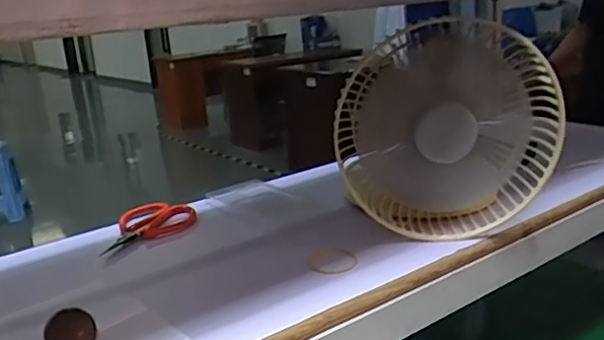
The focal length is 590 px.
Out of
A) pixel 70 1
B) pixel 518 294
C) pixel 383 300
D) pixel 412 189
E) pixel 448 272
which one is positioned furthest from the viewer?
pixel 518 294

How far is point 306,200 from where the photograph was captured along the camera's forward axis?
62.9 centimetres

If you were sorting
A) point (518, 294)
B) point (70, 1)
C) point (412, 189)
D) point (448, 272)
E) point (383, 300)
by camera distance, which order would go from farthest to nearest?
point (518, 294), point (412, 189), point (448, 272), point (383, 300), point (70, 1)

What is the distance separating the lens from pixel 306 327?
0.425 m

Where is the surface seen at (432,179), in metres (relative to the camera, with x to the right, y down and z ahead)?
(0.125, 0.009, 0.567)

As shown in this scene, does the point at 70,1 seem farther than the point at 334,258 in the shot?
No

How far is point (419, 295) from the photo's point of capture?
1.631ft

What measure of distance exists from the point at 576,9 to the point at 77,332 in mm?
2513

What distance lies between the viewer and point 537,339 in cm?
99.5

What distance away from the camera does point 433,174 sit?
566 mm

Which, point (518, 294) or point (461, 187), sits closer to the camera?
point (461, 187)

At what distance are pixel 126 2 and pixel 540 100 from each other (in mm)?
374

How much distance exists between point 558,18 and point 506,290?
6.733 feet

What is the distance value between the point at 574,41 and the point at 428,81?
2.309 metres

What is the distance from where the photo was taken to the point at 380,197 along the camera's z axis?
566 mm

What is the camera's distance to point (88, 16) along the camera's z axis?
1.001 ft

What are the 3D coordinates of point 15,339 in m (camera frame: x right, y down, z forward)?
(-0.204, 0.120, 0.419)

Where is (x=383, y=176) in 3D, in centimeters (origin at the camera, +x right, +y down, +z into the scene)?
(7.8, 0.6, 56.3)

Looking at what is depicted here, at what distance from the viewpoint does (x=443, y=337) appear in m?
1.139

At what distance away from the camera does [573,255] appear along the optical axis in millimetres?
926

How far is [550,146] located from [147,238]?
391 mm

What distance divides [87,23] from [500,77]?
1.219 ft

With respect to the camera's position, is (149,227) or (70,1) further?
(149,227)
